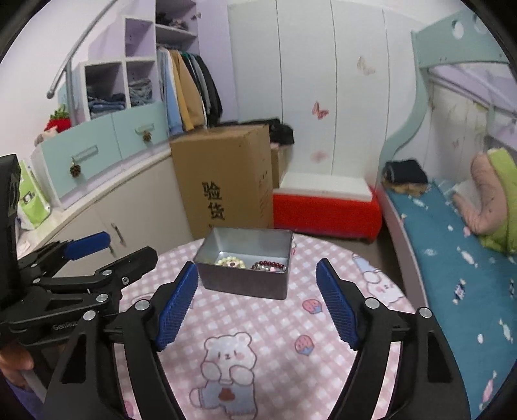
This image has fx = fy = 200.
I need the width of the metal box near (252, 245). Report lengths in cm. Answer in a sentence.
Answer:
The breadth of the metal box near (252, 245) is about 11.7 cm.
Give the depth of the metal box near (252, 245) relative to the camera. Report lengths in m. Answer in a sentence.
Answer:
The metal box near (252, 245) is at a depth of 0.375 m.
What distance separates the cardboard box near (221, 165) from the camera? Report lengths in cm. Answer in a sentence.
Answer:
The range from the camera to the cardboard box near (221, 165) is 91.0 cm.
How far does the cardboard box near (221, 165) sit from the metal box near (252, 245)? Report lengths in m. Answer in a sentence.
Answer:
From the metal box near (252, 245) to the cardboard box near (221, 165) it is 0.627 m.
